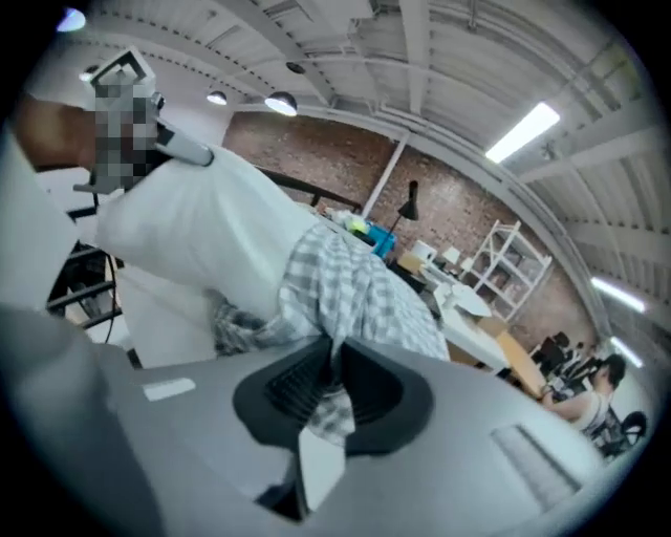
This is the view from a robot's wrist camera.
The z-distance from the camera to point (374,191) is 2.65 m.
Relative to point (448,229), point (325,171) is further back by 0.65 m.
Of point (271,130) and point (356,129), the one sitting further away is point (271,130).
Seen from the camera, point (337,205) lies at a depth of 3.12 m.
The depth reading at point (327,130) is 2.84 m.
